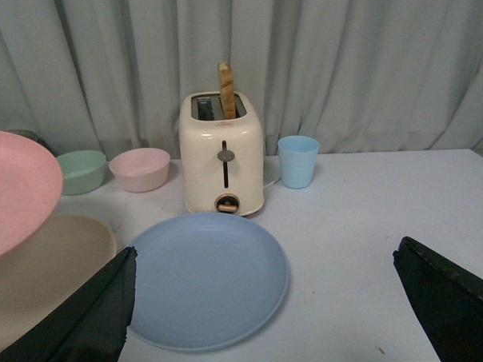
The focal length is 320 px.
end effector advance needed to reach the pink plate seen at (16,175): 25 centimeters.
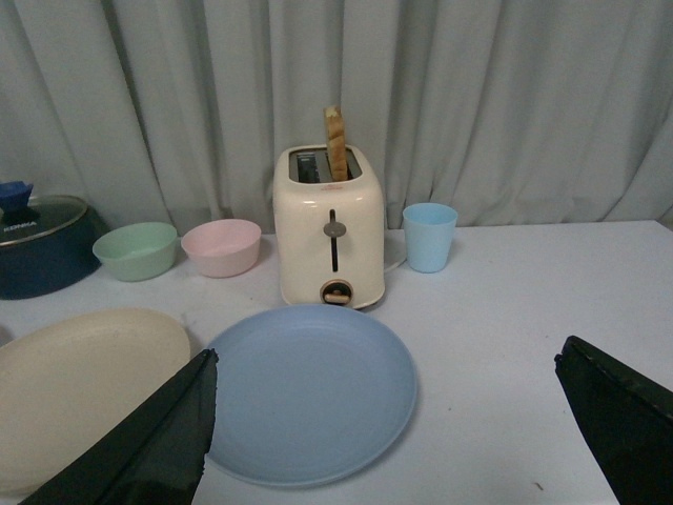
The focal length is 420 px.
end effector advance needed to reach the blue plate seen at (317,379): 24 centimeters.
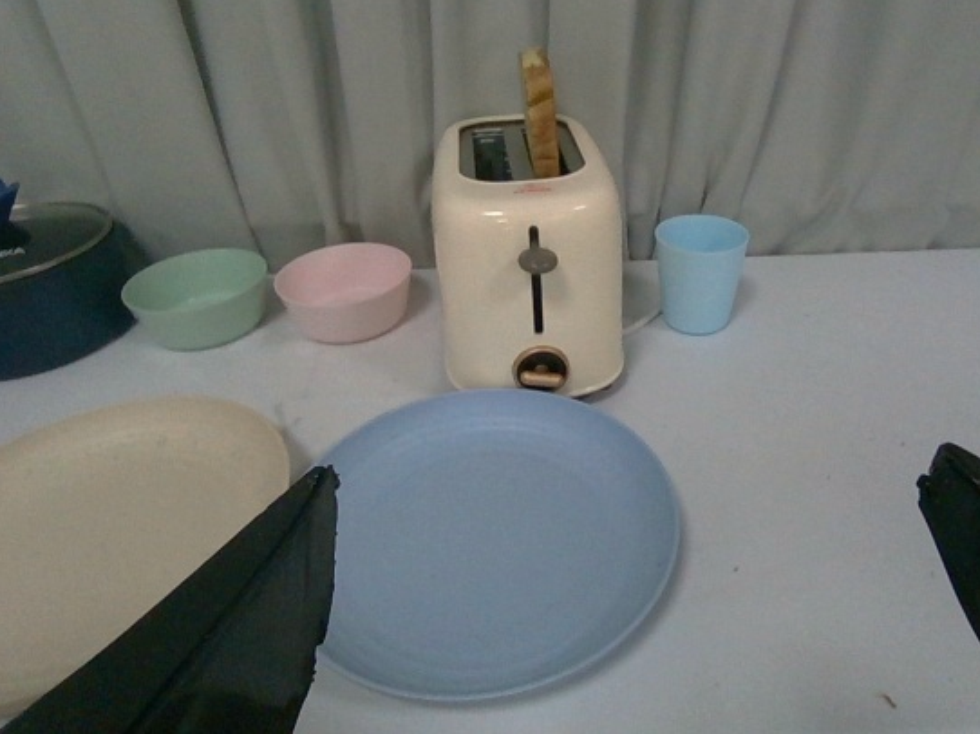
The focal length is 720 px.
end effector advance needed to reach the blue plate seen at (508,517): 24 centimeters.
